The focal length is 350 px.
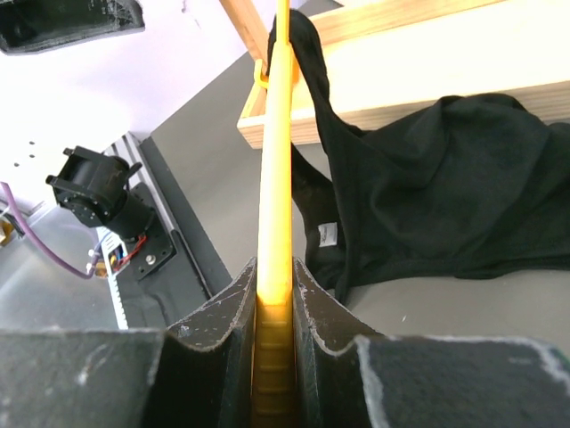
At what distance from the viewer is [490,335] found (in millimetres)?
288

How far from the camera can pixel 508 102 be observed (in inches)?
11.75

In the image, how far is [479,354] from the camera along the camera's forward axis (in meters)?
0.03

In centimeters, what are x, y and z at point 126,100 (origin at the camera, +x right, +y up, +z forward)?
(-33.5, 24.6, 73.0)

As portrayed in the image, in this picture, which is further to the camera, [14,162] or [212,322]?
[14,162]

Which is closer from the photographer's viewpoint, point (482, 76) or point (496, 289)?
point (496, 289)

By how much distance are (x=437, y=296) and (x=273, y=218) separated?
263 mm

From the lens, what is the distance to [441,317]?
1.022ft

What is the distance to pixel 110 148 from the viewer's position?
0.76 m

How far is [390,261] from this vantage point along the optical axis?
334 mm

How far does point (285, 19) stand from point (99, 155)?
1.201 ft

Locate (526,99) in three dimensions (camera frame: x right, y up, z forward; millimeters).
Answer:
(245, 119, 349)

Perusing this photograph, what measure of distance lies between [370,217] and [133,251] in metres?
0.37

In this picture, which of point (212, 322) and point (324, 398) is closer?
point (324, 398)

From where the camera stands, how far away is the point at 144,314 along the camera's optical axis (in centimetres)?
45.9

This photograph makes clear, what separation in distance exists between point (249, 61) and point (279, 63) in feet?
1.91

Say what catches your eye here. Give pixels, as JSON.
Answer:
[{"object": "orange hanger", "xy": [274, 178]}]

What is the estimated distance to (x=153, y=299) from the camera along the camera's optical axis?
46.7 centimetres
